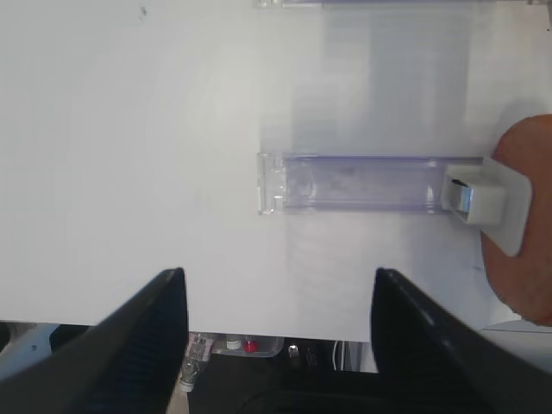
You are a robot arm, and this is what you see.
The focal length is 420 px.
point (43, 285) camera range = 297 millimetres
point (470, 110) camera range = 237 millimetres
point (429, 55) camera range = 232 millimetres
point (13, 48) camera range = 254 millimetres
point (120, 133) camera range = 261 millimetres
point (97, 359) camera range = 73 millimetres
